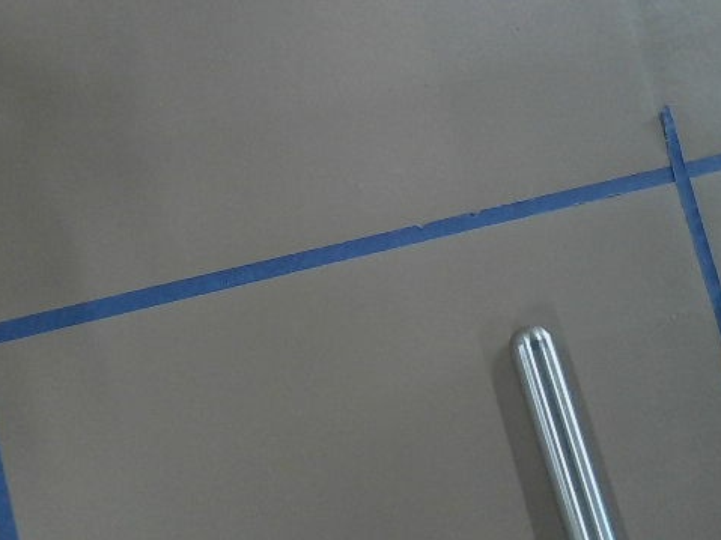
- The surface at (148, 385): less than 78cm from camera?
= Yes
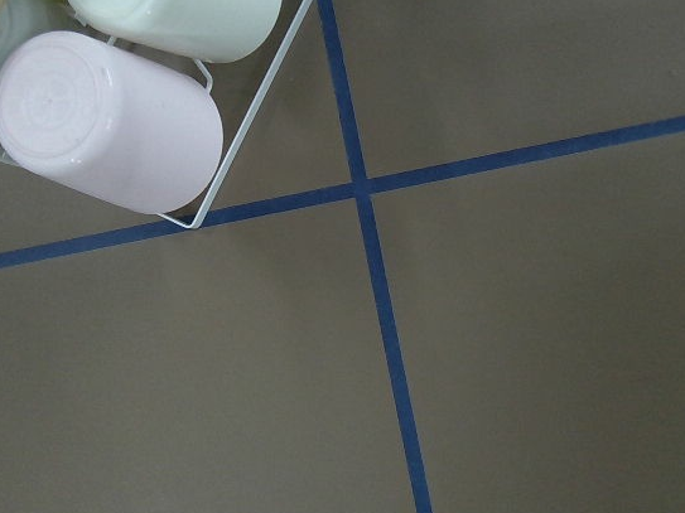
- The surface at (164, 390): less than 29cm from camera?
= No
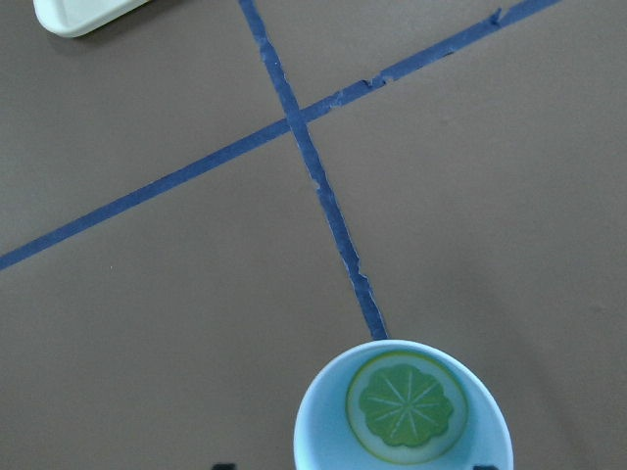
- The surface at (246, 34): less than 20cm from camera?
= No
